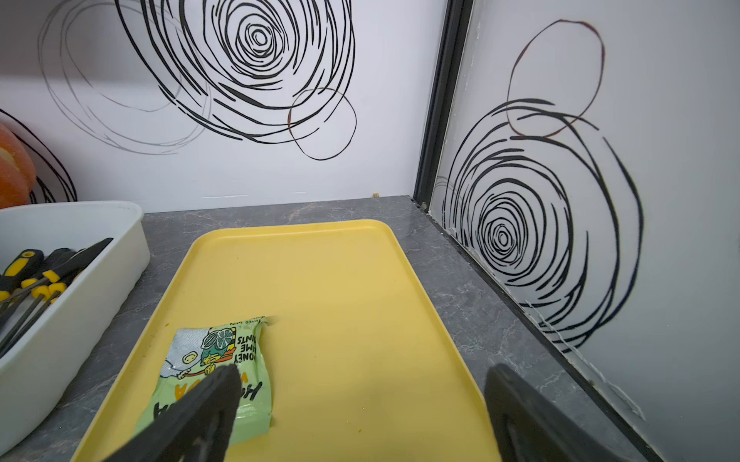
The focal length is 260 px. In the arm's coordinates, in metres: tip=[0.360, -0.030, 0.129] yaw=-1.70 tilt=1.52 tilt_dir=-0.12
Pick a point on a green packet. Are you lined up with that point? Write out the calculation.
Green packet: pixel (204, 350)
Spot straight below the gripper: below the picture
Gap right in the picture ≈ -0.137 m
Gap up in the picture ≈ 0.086 m
Picture right, in the arm's axes = (cos(yaw), sin(yaw)) = (cos(-1.70), sin(-1.70)) = (-0.129, -0.992)
Picture up, in the arm's axes = (-sin(yaw), cos(yaw)) = (0.992, -0.129)
Move = gap right × picture right + gap up × picture up = -0.137 × (-0.129, -0.992) + 0.086 × (0.992, -0.129) = (0.103, 0.125) m
Goal = tip + move = (0.360, -0.030) + (0.103, 0.125) = (0.463, 0.095) m
Distance to move = √(0.103² + 0.125²) = 0.162 m
Lined up (within 0.02 m)? 0.162 ≥ 0.02, so no
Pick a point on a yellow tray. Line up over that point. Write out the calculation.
Yellow tray: pixel (376, 393)
Spot straight below the gripper: below the picture
Gap right in the picture ≈ 0.010 m
Gap up in the picture ≈ 0.060 m
Picture right, in the arm's axes = (cos(yaw), sin(yaw)) = (cos(-1.70), sin(-1.70)) = (-0.129, -0.992)
Picture up, in the arm's axes = (-sin(yaw), cos(yaw)) = (0.992, -0.129)
Move = gap right × picture right + gap up × picture up = 0.010 × (-0.129, -0.992) + 0.060 × (0.992, -0.129) = (0.058, -0.018) m
Goal = tip + move = (0.360, -0.030) + (0.058, -0.018) = (0.418, -0.048) m
Distance to move = √(0.058² + (-0.018)²) = 0.061 m
Lined up before the move (within 0.02 m)? 0.061 ≥ 0.02, so no
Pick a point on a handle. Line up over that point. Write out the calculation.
Handle: pixel (68, 266)
Spot straight below the gripper: below the picture
Gap right in the picture ≈ -0.313 m
Gap up in the picture ≈ 0.157 m
Picture right, in the arm's axes = (cos(yaw), sin(yaw)) = (cos(-1.70), sin(-1.70)) = (-0.129, -0.992)
Picture up, in the arm's axes = (-sin(yaw), cos(yaw)) = (0.992, -0.129)
Move = gap right × picture right + gap up × picture up = -0.313 × (-0.129, -0.992) + 0.157 × (0.992, -0.129) = (0.196, 0.290) m
Goal = tip + move = (0.360, -0.030) + (0.196, 0.290) = (0.556, 0.260) m
Distance to move = √(0.196² + 0.290²) = 0.350 m
Lined up before the move (within 0.02 m)? 0.350 ≥ 0.02, so no
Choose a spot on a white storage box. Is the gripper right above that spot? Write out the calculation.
White storage box: pixel (91, 305)
Spot straight below the gripper: below the picture
Gap right in the picture ≈ -0.230 m
Gap up in the picture ≈ 0.099 m
Picture right, in the arm's axes = (cos(yaw), sin(yaw)) = (cos(-1.70), sin(-1.70)) = (-0.129, -0.992)
Picture up, in the arm's axes = (-sin(yaw), cos(yaw)) = (0.992, -0.129)
Move = gap right × picture right + gap up × picture up = -0.230 × (-0.129, -0.992) + 0.099 × (0.992, -0.129) = (0.128, 0.215) m
Goal = tip + move = (0.360, -0.030) + (0.128, 0.215) = (0.488, 0.185) m
Distance to move = √(0.128² + 0.215²) = 0.250 m
Lined up (within 0.02 m)? 0.250 ≥ 0.02, so no
